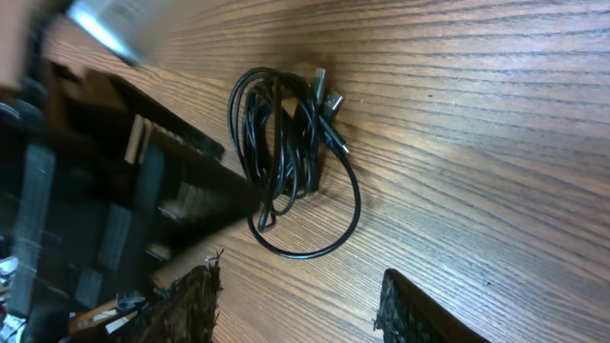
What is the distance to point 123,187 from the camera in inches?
4.30

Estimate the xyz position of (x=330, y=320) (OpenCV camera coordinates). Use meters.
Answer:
(0.027, 0.147, 0.299)

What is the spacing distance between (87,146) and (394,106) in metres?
0.191

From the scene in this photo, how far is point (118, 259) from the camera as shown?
11.3 centimetres

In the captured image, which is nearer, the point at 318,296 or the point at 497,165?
the point at 497,165

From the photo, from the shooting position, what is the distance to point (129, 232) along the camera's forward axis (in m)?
0.111

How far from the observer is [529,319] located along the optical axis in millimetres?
195

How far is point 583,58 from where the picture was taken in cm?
15.9

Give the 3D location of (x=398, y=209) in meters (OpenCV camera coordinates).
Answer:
(0.074, 0.030, 0.236)

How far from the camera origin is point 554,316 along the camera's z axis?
0.187 metres

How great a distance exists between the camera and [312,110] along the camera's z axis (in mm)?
246

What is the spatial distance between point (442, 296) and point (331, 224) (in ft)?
0.339

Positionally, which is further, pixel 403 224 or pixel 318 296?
pixel 318 296

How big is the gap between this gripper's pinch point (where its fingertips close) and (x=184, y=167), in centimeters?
6.0

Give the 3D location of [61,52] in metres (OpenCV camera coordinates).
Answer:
(-0.493, -0.240, 0.626)

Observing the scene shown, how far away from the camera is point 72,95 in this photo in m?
0.114

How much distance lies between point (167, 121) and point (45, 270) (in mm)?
99

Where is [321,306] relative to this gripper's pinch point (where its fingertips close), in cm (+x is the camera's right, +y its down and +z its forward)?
(1.9, 9.9, 20.8)

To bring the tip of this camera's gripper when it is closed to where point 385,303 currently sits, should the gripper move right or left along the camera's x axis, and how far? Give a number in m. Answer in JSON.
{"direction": "right", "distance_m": 0.025}

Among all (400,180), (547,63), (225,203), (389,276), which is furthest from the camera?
(400,180)

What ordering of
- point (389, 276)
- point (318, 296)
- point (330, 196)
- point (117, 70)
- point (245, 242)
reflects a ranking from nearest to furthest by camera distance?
point (389, 276), point (330, 196), point (318, 296), point (245, 242), point (117, 70)

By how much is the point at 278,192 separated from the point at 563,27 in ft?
0.731

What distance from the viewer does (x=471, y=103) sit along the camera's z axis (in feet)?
0.637

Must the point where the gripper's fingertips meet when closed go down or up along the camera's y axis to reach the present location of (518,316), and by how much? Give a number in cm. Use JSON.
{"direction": "down", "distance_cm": 6.1}

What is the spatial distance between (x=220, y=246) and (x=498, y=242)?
304 millimetres

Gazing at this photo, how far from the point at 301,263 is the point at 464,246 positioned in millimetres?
155

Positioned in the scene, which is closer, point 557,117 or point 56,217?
point 56,217
